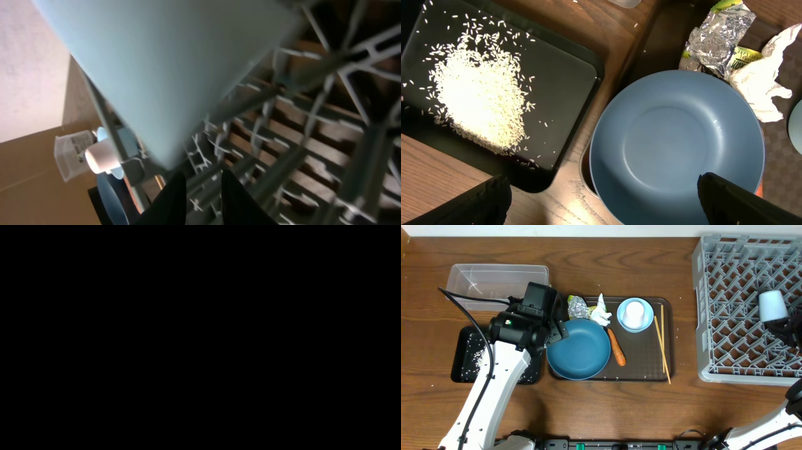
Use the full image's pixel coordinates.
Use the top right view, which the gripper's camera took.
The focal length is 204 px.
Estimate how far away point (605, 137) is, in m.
0.253
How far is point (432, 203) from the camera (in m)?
0.288
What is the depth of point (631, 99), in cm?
24.8
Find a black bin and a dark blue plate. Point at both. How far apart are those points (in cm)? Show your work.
Black bin: at (582, 69), depth ≈ 27.1 cm
Dark blue plate: at (676, 144), depth ≈ 27.8 cm
Difference across the image ≈ 16.2 cm
Depth difference = 27.8 - 27.1 = 0.7 cm
Total distance = √(difference across the image² + depth difference²) = √(16.2² + 0.7²) = 16.2 cm
